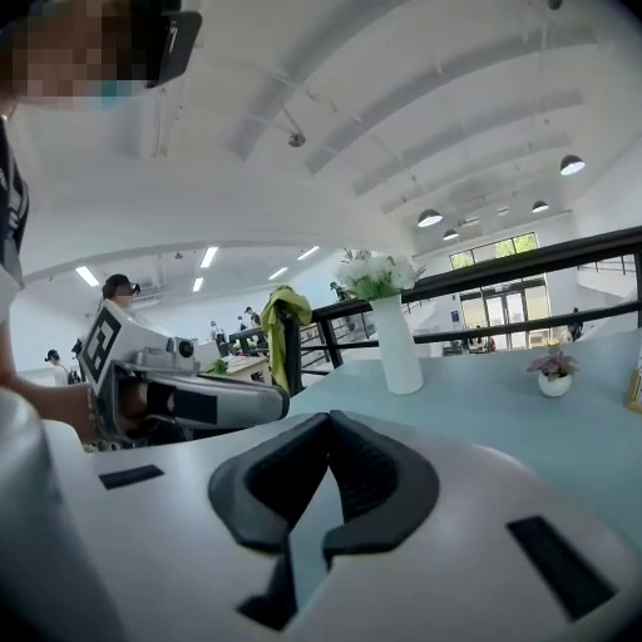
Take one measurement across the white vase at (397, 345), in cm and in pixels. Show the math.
Actual size ≈ 8.3 cm
Endpoints: (378, 350), (413, 342)
Size in the image = sqrt((413 - 378)^2 + (350 - 342)^2) = 36 px
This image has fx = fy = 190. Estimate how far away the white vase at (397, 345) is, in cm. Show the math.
Depth = focal length * actual size / size in the image = 190 * 8.3 / 36 = 43.8 cm
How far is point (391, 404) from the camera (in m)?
0.399
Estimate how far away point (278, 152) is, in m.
2.296
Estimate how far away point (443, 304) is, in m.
5.639
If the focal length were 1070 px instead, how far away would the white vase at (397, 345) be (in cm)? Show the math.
Depth = focal length * actual size / size in the image = 1070 * 8.3 / 36 = 246.7 cm
